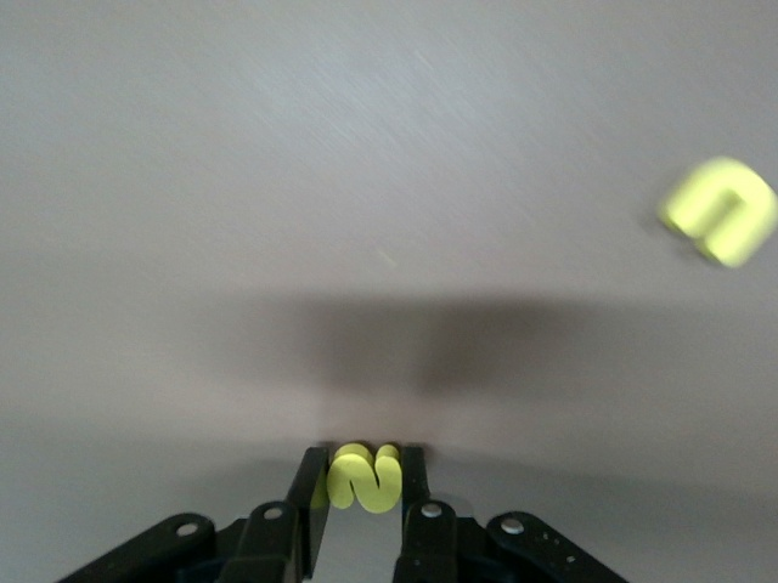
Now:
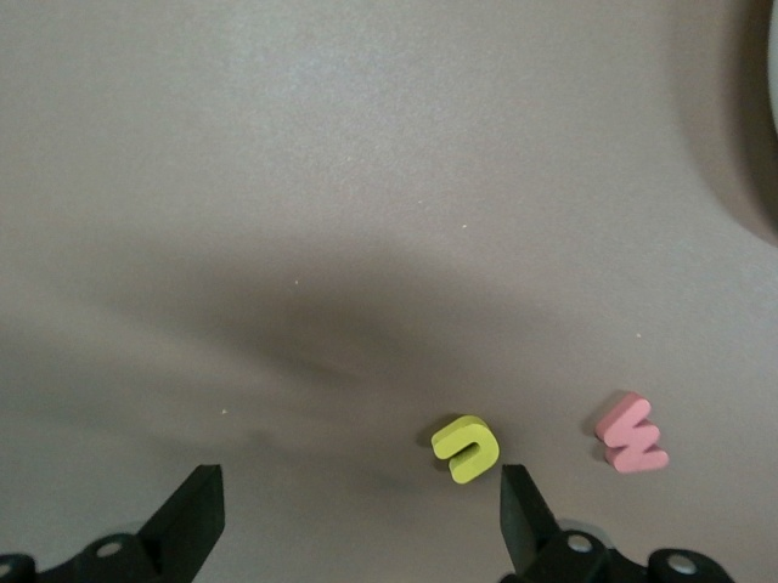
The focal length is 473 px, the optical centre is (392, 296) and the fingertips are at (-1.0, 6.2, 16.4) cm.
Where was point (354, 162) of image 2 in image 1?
out of view
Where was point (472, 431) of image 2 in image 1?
[722, 178]
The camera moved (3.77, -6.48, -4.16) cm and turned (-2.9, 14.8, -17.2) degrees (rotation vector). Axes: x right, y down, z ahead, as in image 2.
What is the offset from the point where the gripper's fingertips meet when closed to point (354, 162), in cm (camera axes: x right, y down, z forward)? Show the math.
Same point in image 1: out of view, so can't triangulate
Depth ≈ 17.3 cm
Right of the camera = (x - centre x) × depth / focal length = (354 - 392) × 17.3 / 473 = -1.4 cm
Down from the camera = (y - centre y) × depth / focal length = (162 - 296) × 17.3 / 473 = -4.9 cm
Offset = (right, down, depth) - fingertips = (-1.4, -4.9, 17.3) - (-1.0, 6.2, 16.4) = (-0.4, -11.1, 0.9) cm
If I closed now, would that point be between the fingertips? no
